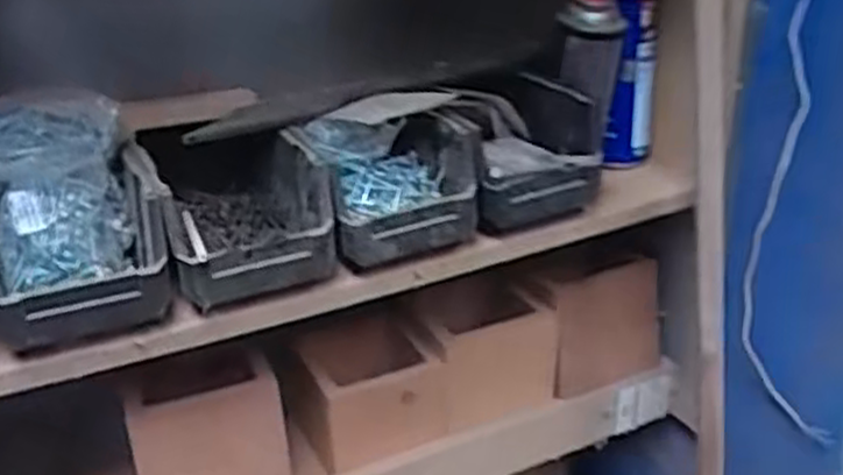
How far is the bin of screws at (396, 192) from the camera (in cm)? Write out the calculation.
Endpoints: (333, 199), (479, 141)
Real size ~ 13.8 cm
Size in pixels = sqrt((479 - 333)**2 + (199 - 141)**2) = 157 px
Focal length ~ 900 px
Distance from the camera = focal length * real size / size in pixels = 900 * 13.8 / 157 = 79.1 cm
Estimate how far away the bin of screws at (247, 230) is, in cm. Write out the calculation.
Endpoints: (140, 135), (334, 273)
Real size ~ 20.7 cm
Size in pixels = sqrt((334 - 140)**2 + (273 - 135)**2) = 238 px
Distance from the camera = focal length * real size / size in pixels = 900 * 20.7 / 238 = 78.3 cm
